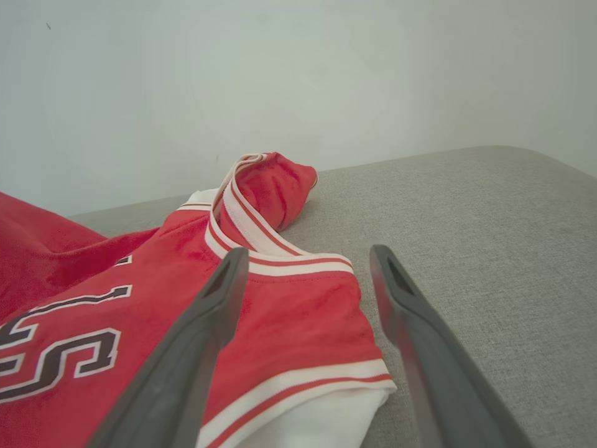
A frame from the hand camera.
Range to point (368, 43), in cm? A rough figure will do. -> 50 cm.
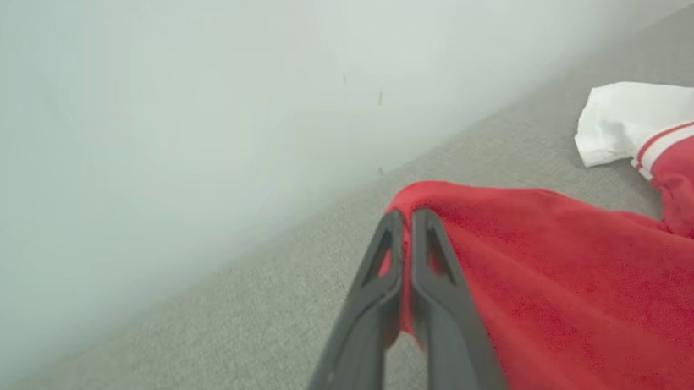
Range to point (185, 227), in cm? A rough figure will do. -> 45 cm.
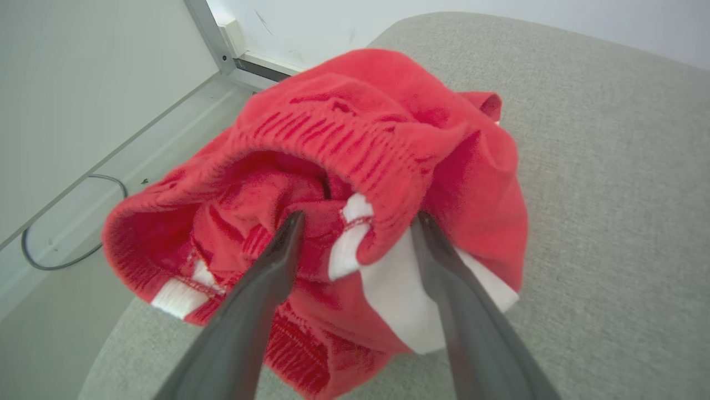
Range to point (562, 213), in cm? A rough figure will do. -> 15 cm.
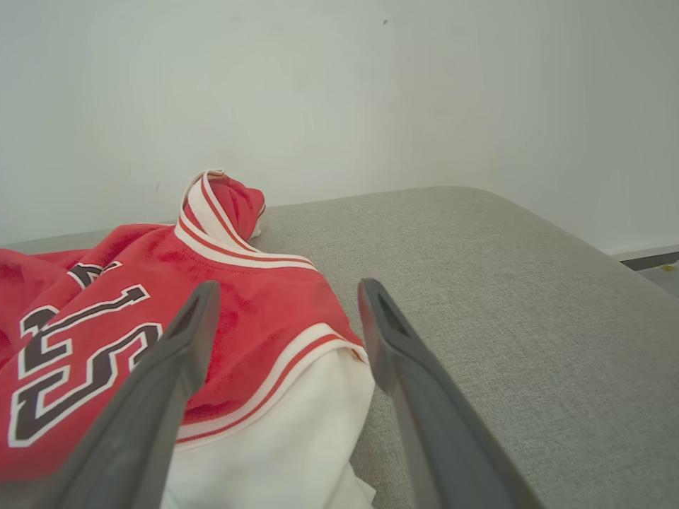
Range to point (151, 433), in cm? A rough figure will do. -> 6 cm.
